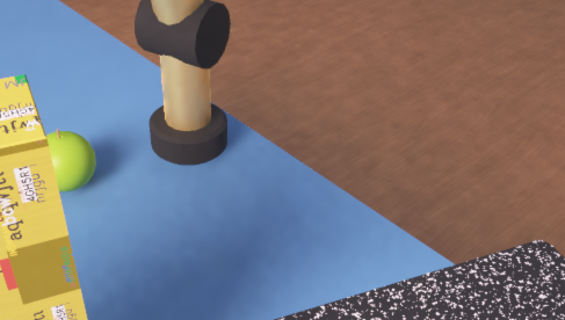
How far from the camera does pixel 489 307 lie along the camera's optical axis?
597mm

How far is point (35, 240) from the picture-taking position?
0.310 metres

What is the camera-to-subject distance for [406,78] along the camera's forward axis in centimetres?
239.5

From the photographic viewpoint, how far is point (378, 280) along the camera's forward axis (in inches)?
24.31

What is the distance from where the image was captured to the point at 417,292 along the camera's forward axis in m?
0.607

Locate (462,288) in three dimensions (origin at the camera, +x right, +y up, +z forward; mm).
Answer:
(159, -114, 614)

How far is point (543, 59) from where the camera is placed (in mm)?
2534

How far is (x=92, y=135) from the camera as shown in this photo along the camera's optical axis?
30.42 inches

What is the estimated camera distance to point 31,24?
3.191ft

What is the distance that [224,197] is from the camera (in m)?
0.697
